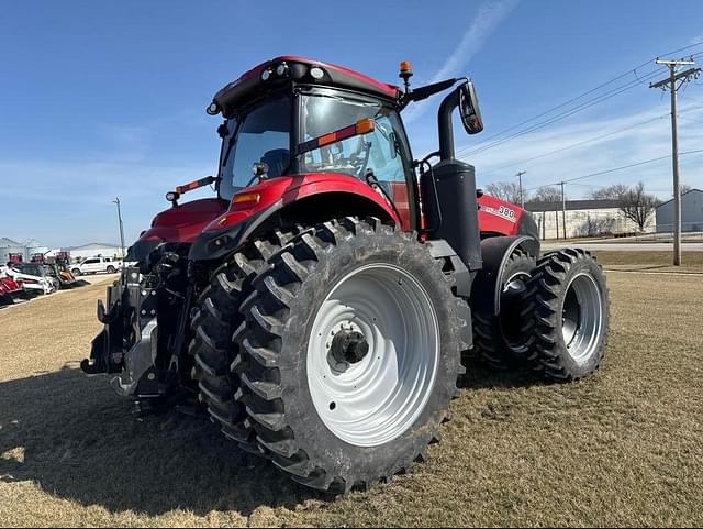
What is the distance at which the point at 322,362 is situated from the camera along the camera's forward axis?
2975 mm

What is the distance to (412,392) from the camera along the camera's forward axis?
3.18m

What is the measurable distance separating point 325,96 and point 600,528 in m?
3.03

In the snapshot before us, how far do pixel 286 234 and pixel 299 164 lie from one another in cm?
76

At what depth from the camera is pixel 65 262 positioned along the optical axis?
31.8 m

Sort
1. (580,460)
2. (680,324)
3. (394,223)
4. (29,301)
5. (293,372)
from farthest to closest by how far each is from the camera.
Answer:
1. (29,301)
2. (680,324)
3. (394,223)
4. (580,460)
5. (293,372)

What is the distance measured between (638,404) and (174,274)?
11.7 feet

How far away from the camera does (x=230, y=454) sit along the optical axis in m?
3.27

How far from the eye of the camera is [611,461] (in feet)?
9.65

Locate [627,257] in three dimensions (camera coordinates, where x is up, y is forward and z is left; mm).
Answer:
(331, 25281, -13891)

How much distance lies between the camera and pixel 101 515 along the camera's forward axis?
8.48 ft

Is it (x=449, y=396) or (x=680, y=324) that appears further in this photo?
(x=680, y=324)

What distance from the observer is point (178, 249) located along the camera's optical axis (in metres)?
3.69

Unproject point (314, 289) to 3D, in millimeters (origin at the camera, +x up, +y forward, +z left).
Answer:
(-127, 2537, 186)

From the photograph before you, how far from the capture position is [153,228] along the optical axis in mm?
4152

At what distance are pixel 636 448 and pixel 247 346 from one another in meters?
2.48

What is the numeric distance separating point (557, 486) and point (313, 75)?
2.89m

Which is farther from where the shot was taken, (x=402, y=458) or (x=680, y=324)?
(x=680, y=324)

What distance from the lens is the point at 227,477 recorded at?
2.95 metres

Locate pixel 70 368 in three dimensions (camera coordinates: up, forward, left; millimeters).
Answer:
(-1298, 6254, 3491)

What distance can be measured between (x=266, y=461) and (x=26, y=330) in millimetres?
10111

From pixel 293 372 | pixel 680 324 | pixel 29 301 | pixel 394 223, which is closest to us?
pixel 293 372

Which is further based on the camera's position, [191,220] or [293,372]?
[191,220]
